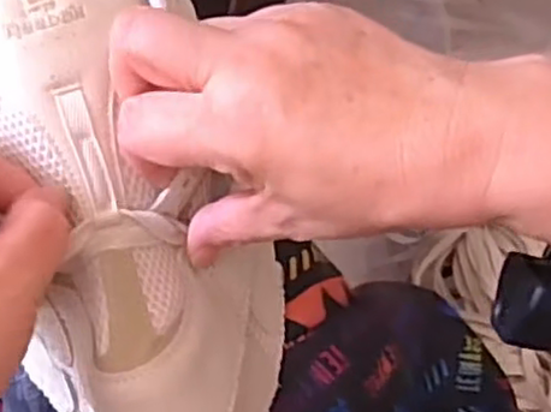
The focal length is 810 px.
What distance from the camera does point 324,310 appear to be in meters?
0.384

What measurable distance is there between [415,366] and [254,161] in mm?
218

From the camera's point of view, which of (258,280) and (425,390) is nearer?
(258,280)

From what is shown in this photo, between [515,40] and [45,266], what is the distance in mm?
472

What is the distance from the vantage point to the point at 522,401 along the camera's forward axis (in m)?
0.658

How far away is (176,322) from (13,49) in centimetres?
12.1

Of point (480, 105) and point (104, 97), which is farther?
point (104, 97)

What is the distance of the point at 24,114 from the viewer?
30.8cm

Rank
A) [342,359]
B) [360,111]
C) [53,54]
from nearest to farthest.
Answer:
[360,111] → [53,54] → [342,359]

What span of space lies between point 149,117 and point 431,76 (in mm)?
95

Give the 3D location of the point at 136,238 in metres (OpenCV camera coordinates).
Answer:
(-0.055, 0.013, 0.319)

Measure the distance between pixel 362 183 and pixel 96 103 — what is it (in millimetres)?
112

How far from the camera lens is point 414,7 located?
2.027ft

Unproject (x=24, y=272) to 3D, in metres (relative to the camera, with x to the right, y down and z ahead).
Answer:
(-0.084, 0.022, 0.265)

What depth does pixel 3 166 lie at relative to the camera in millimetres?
301

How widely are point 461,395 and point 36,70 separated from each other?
29.0 centimetres

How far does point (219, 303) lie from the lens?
1.117ft

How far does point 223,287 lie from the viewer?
1.143 ft

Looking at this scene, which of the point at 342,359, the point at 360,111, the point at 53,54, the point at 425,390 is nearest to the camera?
the point at 360,111

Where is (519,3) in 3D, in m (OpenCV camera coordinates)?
(0.172, -0.144, 0.612)

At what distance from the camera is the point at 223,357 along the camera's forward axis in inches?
12.82

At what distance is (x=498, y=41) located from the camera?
25.43 inches

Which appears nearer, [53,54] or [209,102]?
[209,102]
